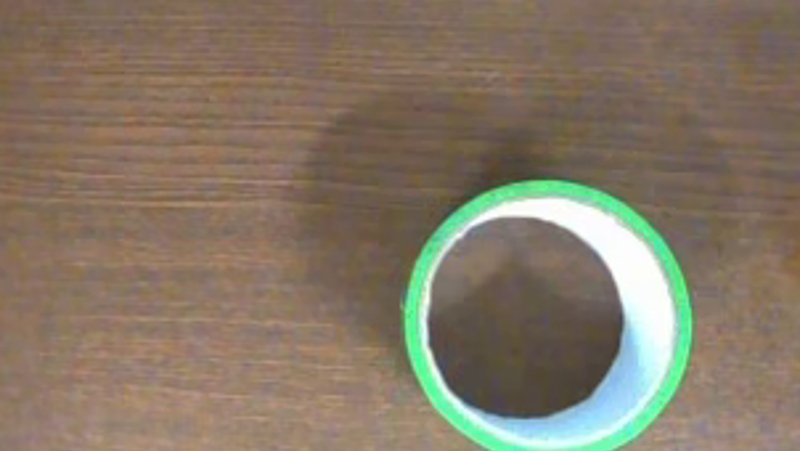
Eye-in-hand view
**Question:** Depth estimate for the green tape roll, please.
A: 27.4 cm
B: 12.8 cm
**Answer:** A

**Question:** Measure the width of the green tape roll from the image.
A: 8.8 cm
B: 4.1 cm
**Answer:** A

